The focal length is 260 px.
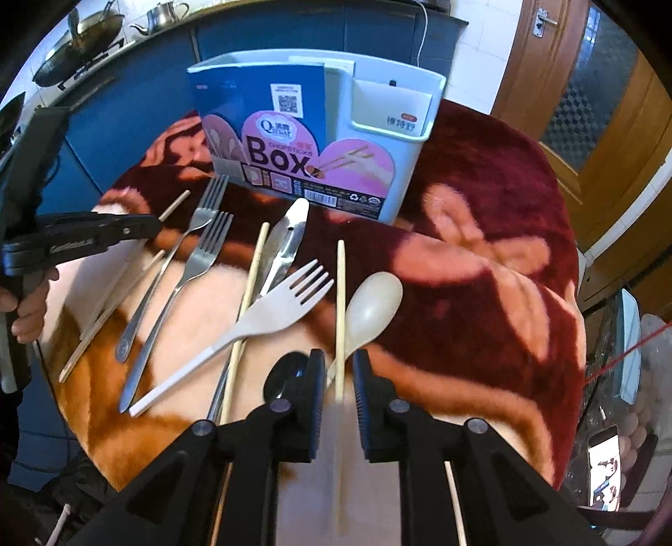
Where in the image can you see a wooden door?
[588,84]

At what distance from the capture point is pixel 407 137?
129mm

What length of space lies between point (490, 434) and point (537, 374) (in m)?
0.123

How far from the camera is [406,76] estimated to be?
13.1 centimetres

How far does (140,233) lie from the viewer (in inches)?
6.54

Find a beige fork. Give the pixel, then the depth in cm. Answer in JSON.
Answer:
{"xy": [273, 311], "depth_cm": 14.6}

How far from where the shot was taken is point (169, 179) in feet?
0.729

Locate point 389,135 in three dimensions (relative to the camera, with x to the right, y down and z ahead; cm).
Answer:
(3.1, -9.2, 13.0)

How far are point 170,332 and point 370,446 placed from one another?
0.154 metres

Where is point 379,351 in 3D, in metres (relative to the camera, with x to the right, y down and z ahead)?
(0.025, 0.036, 0.148)

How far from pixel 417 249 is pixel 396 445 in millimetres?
141

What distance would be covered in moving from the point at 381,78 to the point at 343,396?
21.8 cm

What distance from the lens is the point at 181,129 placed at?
278 mm

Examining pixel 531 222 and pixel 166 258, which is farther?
pixel 531 222

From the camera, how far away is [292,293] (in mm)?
150

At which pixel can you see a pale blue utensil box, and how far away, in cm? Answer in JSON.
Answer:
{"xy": [336, 139], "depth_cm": 13.9}

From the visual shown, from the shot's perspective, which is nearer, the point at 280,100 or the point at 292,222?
the point at 280,100

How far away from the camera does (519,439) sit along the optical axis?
0.118 m

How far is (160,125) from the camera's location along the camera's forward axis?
439mm

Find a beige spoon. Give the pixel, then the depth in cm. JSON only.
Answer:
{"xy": [370, 306], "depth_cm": 15.6}

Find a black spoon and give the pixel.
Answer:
(285,373)

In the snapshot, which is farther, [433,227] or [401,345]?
[433,227]
